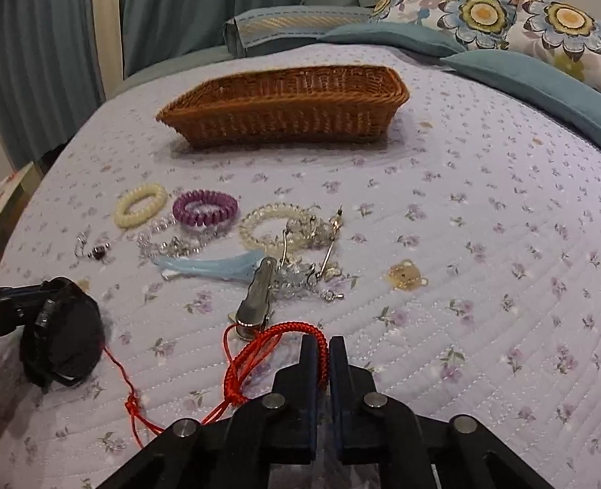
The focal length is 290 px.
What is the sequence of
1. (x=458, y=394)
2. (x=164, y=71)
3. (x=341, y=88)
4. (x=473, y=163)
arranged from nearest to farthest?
(x=458, y=394) → (x=473, y=163) → (x=341, y=88) → (x=164, y=71)

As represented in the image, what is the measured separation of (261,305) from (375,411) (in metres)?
0.085

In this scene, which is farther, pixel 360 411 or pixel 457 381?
pixel 457 381

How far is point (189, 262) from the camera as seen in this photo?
18.0cm

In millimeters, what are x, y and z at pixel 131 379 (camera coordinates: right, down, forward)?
(-88, 66, 118)

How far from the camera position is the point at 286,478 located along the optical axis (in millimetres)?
84

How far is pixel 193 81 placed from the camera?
0.705 meters

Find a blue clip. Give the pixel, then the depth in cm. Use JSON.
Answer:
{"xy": [210, 265], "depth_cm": 17.6}

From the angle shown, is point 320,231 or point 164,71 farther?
point 164,71

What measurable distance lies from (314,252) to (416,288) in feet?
0.215

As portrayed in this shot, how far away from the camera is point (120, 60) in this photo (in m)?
1.472

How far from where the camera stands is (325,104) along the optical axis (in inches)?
9.87

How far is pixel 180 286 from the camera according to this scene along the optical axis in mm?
164

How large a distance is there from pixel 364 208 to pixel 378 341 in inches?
4.25

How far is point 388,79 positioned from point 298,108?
0.155 m

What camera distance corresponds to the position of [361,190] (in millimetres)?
228

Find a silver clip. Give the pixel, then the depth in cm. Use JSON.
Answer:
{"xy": [255, 300], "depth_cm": 14.3}

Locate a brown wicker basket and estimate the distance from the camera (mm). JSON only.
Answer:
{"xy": [285, 103], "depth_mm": 256}

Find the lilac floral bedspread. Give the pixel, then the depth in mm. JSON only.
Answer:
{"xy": [534, 239], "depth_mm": 170}

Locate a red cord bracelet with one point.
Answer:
(271, 338)

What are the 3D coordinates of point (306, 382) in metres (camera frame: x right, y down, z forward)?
(0.001, 0.043, 0.084)

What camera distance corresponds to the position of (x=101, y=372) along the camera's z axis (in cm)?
12.0
